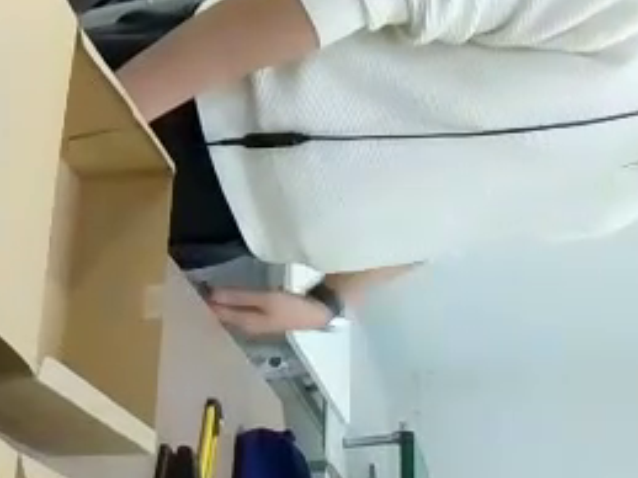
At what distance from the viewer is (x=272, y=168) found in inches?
39.02

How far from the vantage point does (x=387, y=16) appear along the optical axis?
34.26 inches

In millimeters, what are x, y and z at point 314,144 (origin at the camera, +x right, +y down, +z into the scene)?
(-4, -103, 967)

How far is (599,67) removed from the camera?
2.938ft

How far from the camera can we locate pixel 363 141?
0.958 meters

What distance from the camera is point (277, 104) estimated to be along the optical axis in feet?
3.136

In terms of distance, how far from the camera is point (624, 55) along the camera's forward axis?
88.7 centimetres

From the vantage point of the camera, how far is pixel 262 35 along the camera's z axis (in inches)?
34.76

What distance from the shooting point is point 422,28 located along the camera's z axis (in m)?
0.873

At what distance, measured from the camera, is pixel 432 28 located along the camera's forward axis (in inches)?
34.29
